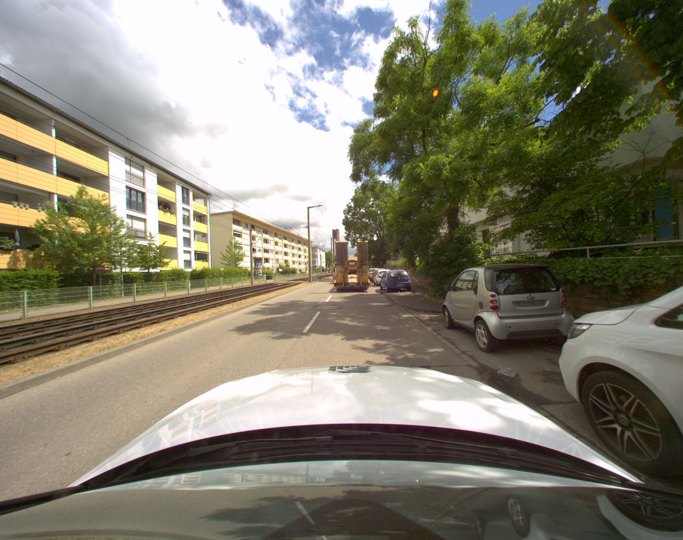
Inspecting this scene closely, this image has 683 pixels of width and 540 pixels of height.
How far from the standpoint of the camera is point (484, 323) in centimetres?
454

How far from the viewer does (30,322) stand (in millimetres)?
9050

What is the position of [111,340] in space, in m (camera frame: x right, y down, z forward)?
(-5.73, 1.73, 6.25)

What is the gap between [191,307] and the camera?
1331 cm

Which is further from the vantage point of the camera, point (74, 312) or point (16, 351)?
point (74, 312)

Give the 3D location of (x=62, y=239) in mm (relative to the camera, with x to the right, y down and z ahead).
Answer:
(-18039, -1805, 16212)

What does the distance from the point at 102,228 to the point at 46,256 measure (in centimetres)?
363

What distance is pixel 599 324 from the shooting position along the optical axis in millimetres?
2184

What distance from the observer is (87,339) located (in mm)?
6561

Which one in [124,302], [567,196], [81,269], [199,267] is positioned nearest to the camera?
[567,196]

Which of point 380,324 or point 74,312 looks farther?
point 74,312

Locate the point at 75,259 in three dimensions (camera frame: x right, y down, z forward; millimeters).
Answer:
(-17271, -578, 16282)

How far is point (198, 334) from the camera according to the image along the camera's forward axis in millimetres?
6283

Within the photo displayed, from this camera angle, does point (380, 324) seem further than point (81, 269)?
No

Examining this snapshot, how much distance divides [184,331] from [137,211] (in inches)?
1046

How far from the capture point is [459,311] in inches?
223

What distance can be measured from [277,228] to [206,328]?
72.7m

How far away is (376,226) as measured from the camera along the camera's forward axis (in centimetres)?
3929

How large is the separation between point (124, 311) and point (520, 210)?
56.3 feet

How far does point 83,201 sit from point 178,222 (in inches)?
559

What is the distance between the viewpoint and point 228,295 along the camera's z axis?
19.9 meters

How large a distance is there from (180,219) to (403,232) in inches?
1277

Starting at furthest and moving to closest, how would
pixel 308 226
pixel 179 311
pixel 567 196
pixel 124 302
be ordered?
1. pixel 308 226
2. pixel 124 302
3. pixel 179 311
4. pixel 567 196
